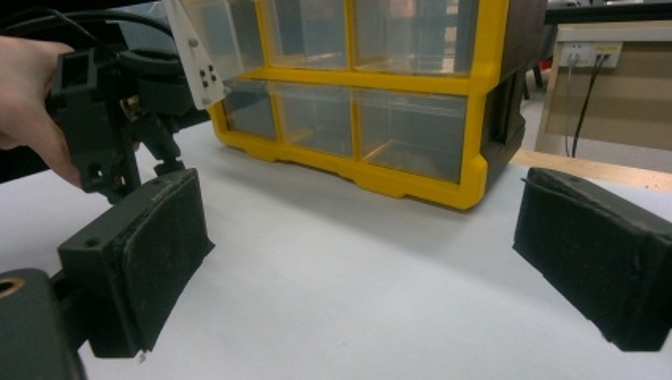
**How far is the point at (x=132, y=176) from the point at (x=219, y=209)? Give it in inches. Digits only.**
5.8

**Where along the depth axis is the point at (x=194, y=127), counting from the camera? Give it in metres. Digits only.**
0.649

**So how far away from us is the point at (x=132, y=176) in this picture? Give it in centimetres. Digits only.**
22.2

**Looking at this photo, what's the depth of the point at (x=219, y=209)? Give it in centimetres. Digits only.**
36.5

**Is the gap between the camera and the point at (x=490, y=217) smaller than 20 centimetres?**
No

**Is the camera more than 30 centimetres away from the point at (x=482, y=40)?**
No

